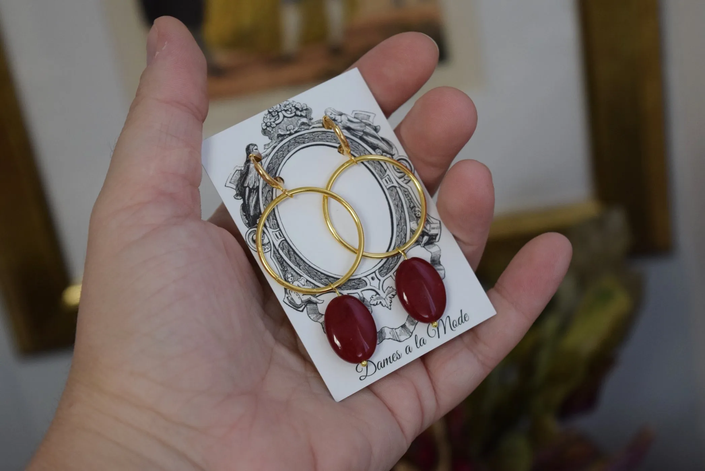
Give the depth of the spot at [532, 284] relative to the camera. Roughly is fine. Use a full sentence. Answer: The image puts the spot at [532, 284] at a depth of 260 millimetres.
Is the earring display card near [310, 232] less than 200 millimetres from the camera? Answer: No
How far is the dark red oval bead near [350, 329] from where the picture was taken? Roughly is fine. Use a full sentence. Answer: Looking through the camera, the dark red oval bead near [350, 329] is about 247 millimetres away.
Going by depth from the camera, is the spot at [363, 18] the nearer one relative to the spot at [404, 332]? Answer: No
